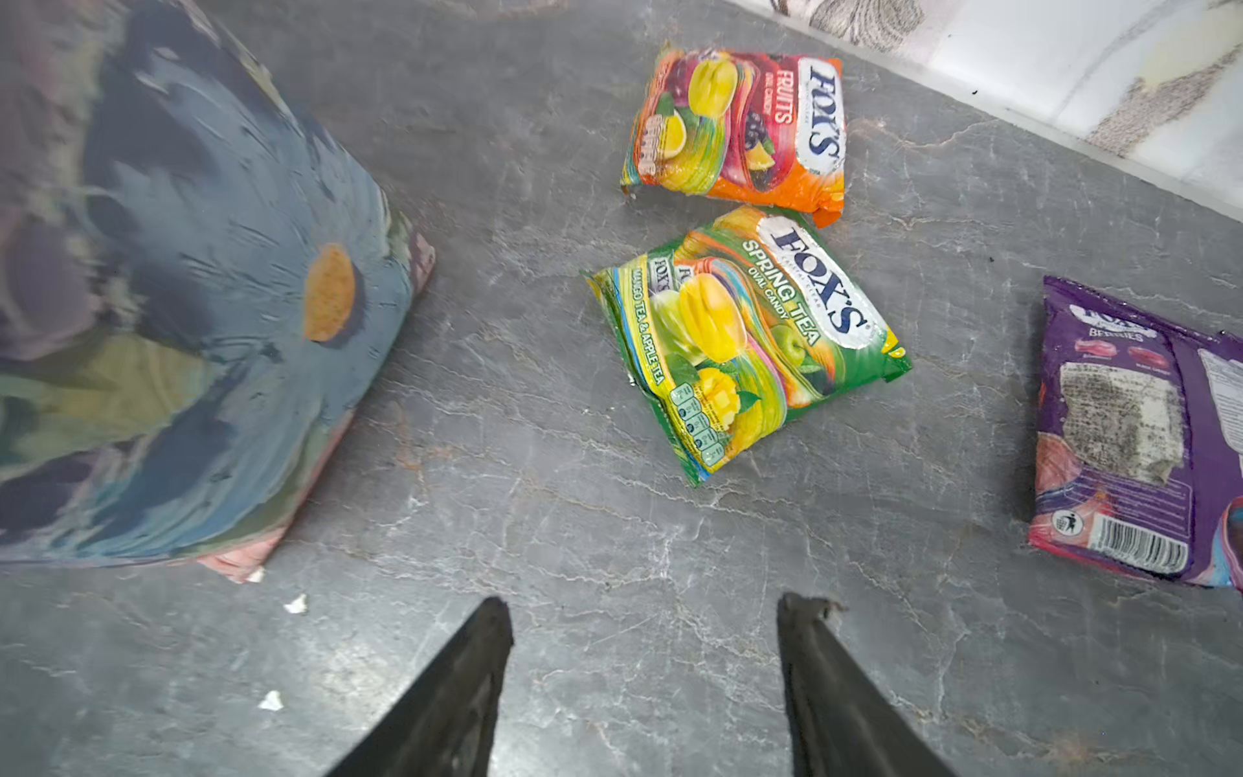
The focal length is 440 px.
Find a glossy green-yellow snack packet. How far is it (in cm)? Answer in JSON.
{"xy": [748, 330], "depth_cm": 24.3}
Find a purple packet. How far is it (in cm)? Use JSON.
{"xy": [1141, 381], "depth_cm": 23.2}
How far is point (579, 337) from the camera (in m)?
0.274
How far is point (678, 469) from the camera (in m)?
0.251
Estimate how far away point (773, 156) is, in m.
0.271
